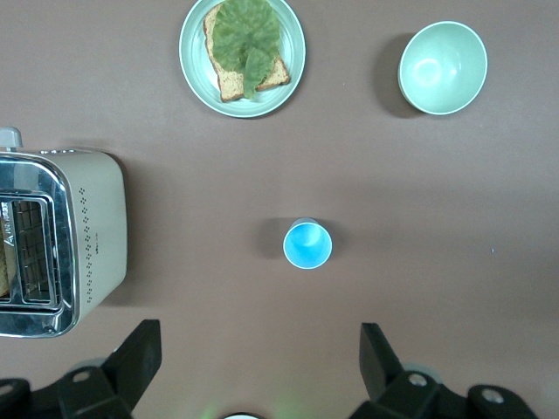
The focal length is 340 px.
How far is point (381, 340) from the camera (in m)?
0.13
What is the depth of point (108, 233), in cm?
52.8
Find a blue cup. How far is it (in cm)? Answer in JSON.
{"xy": [307, 242], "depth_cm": 61.3}
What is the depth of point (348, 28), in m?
0.55
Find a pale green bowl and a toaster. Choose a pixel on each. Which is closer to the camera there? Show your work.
Pale green bowl: at (443, 63), depth ≈ 55.2 cm
Toaster: at (63, 204), depth ≈ 42.4 cm
Compare the depths: 42.4 < 55.2
Closer to the camera: toaster
